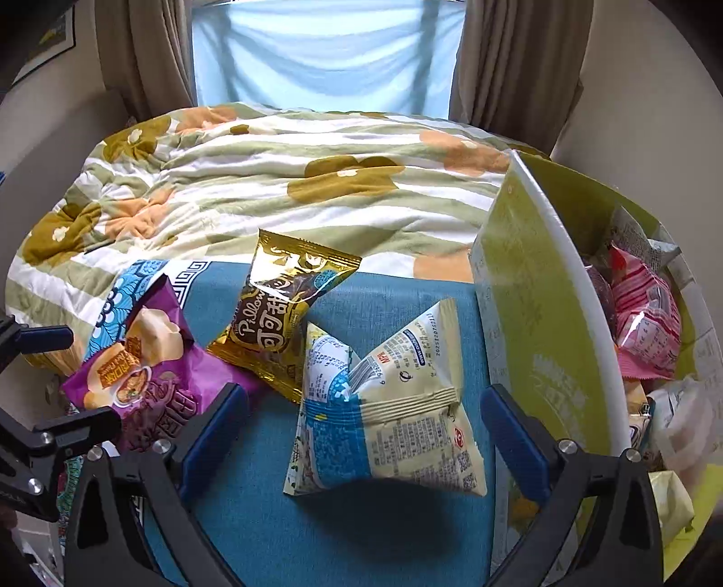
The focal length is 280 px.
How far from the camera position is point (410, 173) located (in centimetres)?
61.8

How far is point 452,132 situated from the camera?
0.799 metres

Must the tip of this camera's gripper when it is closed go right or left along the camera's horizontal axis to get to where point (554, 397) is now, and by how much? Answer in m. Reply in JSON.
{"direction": "right", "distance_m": 0.093}

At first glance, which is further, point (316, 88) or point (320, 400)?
point (316, 88)

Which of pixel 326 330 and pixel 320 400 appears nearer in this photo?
pixel 320 400

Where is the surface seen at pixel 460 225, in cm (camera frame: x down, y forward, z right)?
(-17.0, 52.9, 20.1)

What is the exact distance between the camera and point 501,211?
0.175 metres

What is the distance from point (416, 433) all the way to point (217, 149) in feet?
2.859

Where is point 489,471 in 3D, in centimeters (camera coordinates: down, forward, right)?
(11.7, 15.8, 9.1)

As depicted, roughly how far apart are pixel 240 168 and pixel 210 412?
736 millimetres

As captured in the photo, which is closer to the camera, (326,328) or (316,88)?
(326,328)

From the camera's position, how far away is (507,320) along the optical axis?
0.555 feet

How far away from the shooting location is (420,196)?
56.3 cm

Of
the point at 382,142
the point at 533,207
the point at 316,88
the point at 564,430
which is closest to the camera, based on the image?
the point at 564,430

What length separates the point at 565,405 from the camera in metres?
0.096

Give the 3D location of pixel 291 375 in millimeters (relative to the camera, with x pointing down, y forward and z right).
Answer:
(44, 175, -47)

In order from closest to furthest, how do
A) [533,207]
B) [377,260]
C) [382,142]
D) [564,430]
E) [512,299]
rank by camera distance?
[564,430]
[533,207]
[512,299]
[377,260]
[382,142]

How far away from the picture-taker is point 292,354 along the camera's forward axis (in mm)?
170

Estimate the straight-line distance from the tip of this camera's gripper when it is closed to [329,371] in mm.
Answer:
18

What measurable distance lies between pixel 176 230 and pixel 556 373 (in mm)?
705

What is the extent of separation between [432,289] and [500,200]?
0.338 ft

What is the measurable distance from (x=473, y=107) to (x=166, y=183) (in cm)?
119.9

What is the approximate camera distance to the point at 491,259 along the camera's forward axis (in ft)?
0.647

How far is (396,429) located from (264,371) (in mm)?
110

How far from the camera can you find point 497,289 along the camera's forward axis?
18.5cm

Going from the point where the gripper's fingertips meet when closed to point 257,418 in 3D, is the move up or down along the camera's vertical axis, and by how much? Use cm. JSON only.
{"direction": "down", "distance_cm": 4.2}

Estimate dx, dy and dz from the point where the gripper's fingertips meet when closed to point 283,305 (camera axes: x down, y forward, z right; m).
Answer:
(-0.038, 0.040, -0.051)
